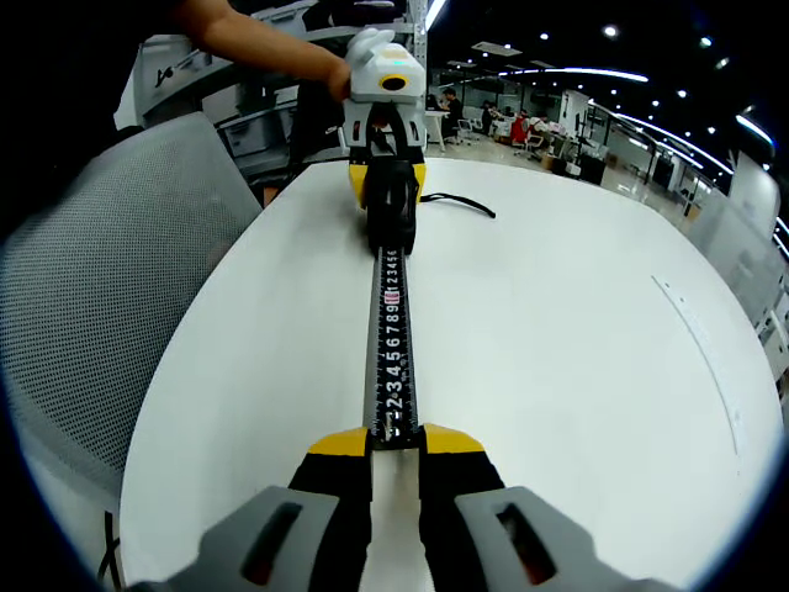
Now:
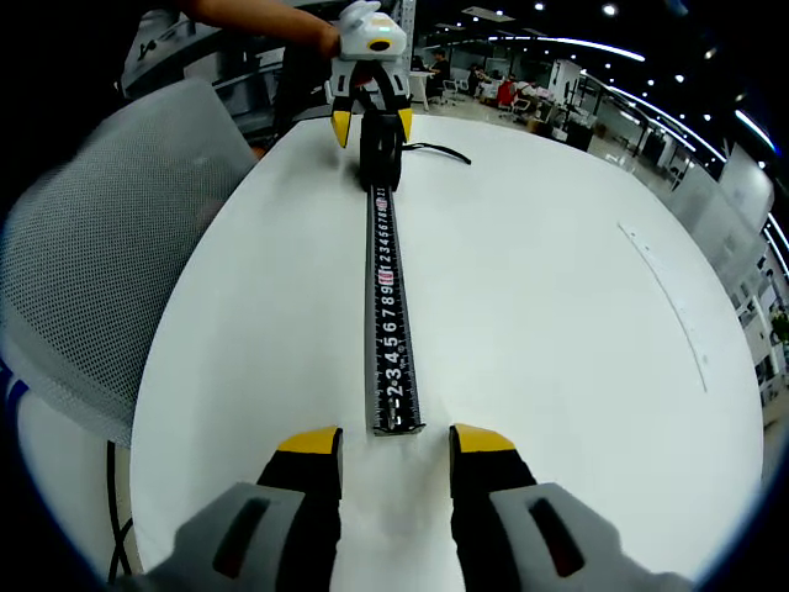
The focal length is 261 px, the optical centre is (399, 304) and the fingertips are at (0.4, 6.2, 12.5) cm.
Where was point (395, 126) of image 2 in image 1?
[406, 174]
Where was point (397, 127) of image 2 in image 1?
[409, 175]
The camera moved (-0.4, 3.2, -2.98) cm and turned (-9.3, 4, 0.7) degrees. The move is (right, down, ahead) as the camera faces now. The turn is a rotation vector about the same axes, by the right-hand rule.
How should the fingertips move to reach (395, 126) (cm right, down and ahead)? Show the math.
Same point in image 1: (406, 174)
Lens distortion: too large to triangulate
Depth: about 22.5 cm
Right of the camera: about -0.5 cm
Down from the camera: about -18.4 cm
Offset = (right, down, depth) - fingertips = (-0.5, -18.4, 22.5) - (0.4, 6.2, 12.5) = (-0.9, -24.6, 10.0) cm
Would the fingertips close on that exact spot? no
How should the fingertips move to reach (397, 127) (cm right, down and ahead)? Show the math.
Same point in image 1: (409, 175)
Lens distortion: too large to triangulate
Depth: about 22.7 cm
Right of the camera: about -0.2 cm
Down from the camera: about -18.4 cm
Offset = (right, down, depth) - fingertips = (-0.2, -18.4, 22.7) - (0.4, 6.2, 12.5) = (-0.6, -24.6, 10.2) cm
Would the fingertips close on that exact spot? no
